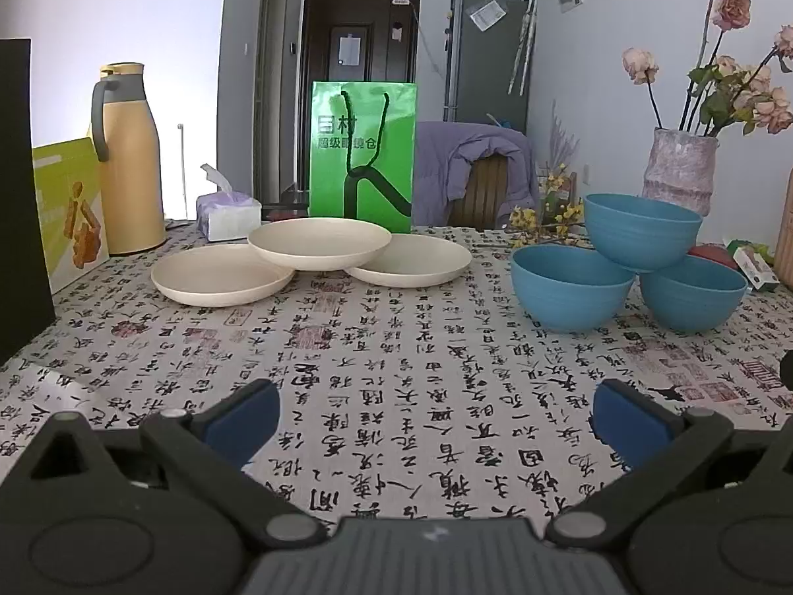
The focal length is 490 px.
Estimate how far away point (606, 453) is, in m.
0.37
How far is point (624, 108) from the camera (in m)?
1.94
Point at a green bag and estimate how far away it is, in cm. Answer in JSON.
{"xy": [363, 124], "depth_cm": 82.2}
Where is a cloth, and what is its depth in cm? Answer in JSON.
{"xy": [444, 148], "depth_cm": 157.0}
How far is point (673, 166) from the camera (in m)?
0.85
